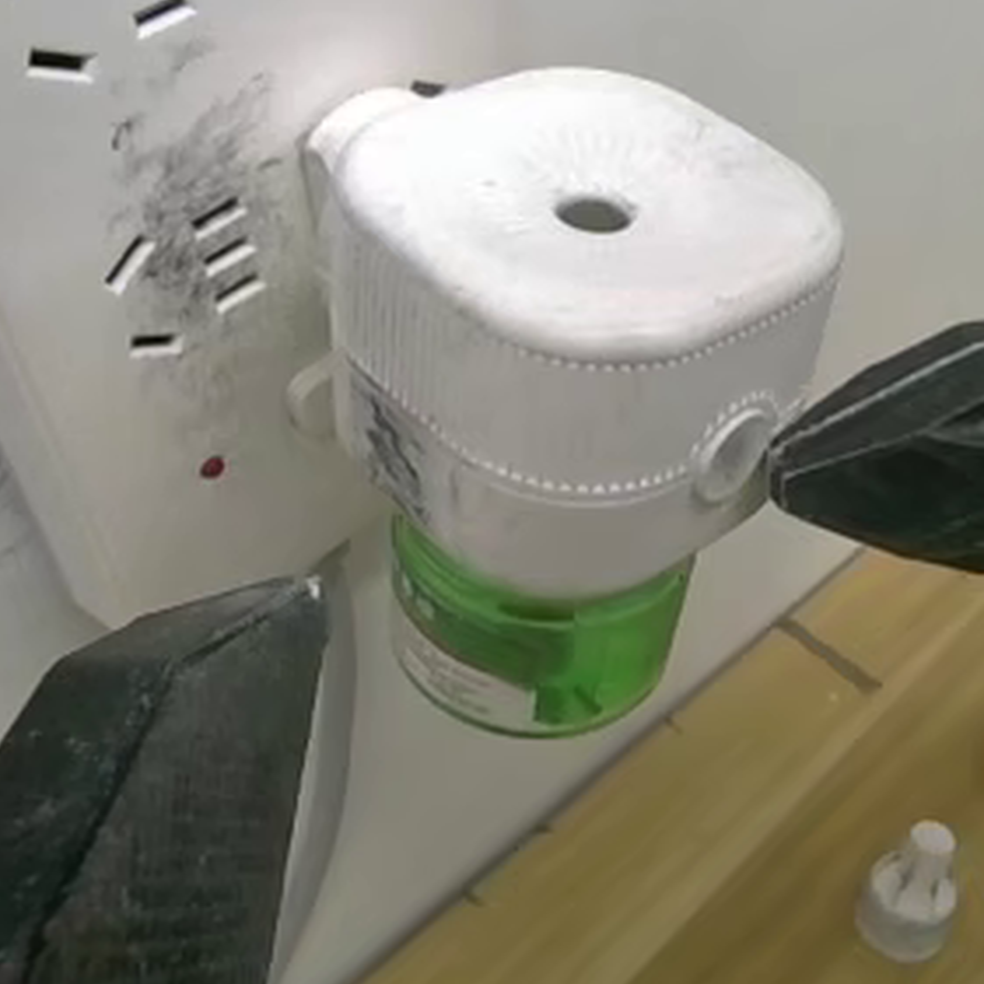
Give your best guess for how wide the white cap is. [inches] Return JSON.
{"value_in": 1.0}

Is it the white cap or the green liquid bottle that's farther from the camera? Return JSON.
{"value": "white cap"}

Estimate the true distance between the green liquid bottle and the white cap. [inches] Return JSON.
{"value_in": 9.3}

